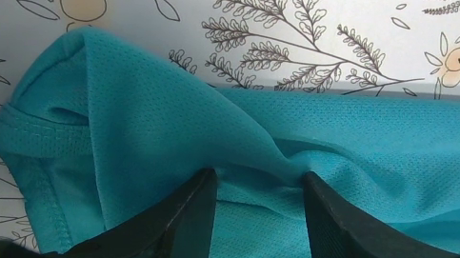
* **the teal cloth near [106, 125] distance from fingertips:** 2.4in
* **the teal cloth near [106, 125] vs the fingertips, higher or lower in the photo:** higher
